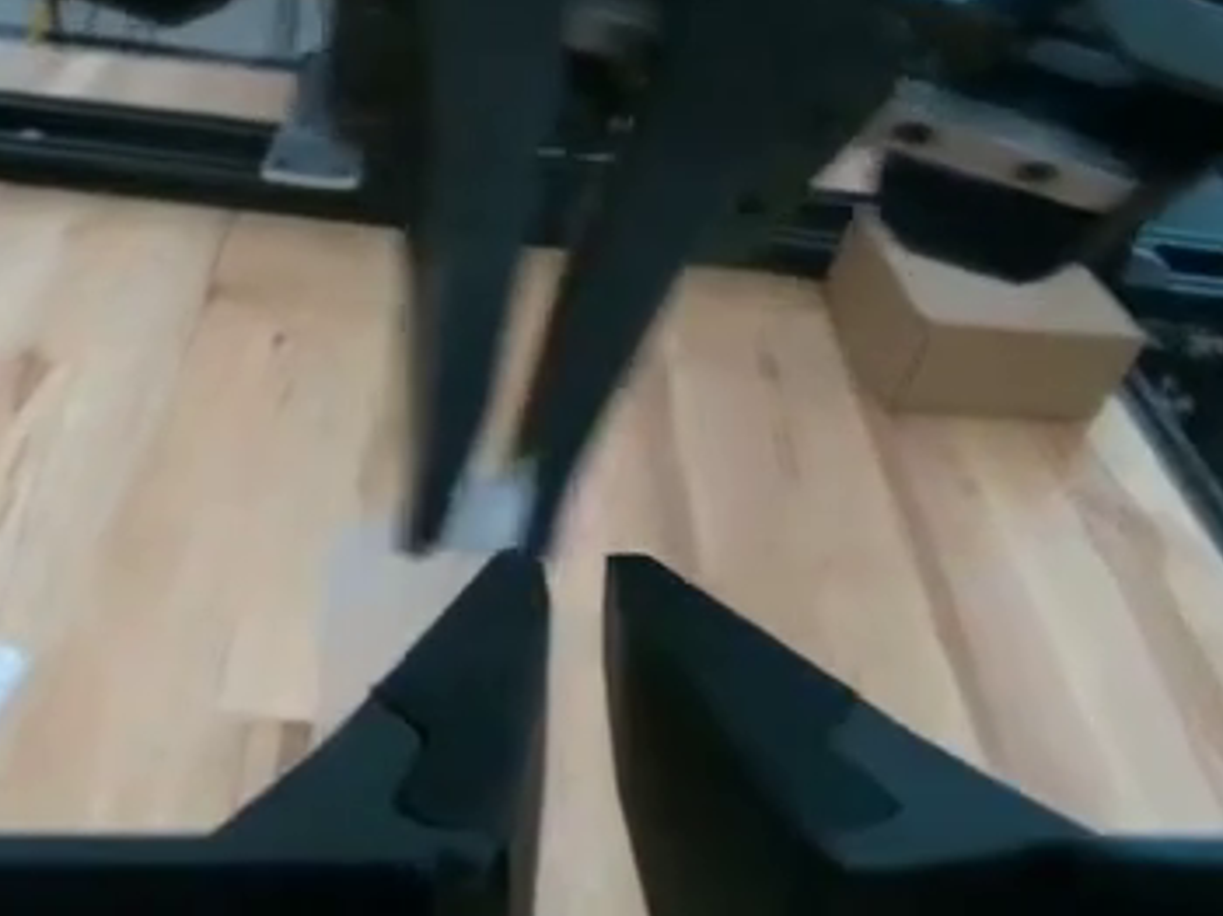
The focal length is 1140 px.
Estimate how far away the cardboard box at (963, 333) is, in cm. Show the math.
True size ≈ 13.6 cm
Edge pixels: (831, 296), (1120, 377)
Size in the image = √((1120 − 831)² + (377 − 296)²) = 300 px
Distance = focal length × true size / size in the image = 1140 × 13.6 / 300 = 51.7 cm
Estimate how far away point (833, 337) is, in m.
0.57
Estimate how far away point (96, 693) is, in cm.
35.9
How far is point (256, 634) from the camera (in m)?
0.39
